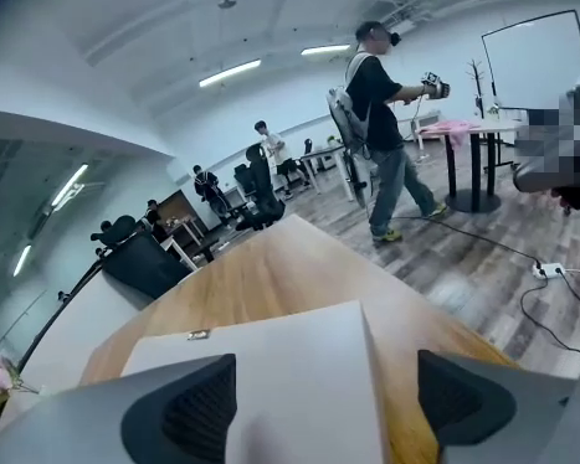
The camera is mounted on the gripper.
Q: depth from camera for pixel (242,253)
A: Its depth is about 52.0 cm.
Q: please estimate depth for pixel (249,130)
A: 470.4 cm or so.
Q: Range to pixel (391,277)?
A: Around 21.8 cm.
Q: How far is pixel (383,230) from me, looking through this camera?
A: Maybe 146.2 cm.
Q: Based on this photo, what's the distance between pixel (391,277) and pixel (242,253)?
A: It comes to 40.2 cm.
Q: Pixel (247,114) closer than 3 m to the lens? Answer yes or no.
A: No.
